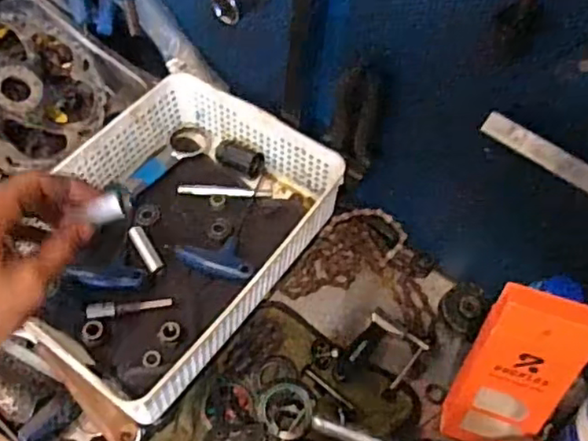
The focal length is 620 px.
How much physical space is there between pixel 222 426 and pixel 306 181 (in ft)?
0.911

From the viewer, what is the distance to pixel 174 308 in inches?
24.23

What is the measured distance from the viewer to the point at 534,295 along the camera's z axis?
0.511m

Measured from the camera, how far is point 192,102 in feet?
2.414

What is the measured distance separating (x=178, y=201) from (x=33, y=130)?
199 mm

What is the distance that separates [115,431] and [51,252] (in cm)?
24.4

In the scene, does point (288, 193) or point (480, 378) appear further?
point (288, 193)

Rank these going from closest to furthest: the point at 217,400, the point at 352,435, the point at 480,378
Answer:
the point at 352,435 < the point at 480,378 < the point at 217,400

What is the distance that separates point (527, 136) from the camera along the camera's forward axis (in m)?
0.478

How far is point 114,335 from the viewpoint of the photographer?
1.970ft

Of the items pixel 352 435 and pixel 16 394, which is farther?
pixel 16 394

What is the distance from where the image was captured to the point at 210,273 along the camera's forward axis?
63.3cm

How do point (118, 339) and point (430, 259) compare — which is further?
point (430, 259)

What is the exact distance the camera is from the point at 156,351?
0.586 m

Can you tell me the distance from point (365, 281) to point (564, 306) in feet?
0.745

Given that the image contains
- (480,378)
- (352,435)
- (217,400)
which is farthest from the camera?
(217,400)

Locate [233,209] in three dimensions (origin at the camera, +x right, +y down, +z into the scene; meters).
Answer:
(-0.067, -0.012, 0.689)

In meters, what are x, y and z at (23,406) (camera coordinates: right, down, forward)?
(-0.270, 0.186, 0.600)

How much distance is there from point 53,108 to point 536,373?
0.586 metres

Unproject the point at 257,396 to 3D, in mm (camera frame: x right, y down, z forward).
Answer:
(-36, 175, 613)

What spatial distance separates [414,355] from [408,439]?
8.5 centimetres

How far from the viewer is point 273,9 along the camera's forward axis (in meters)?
0.577

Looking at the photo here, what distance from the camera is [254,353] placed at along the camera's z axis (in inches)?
25.16
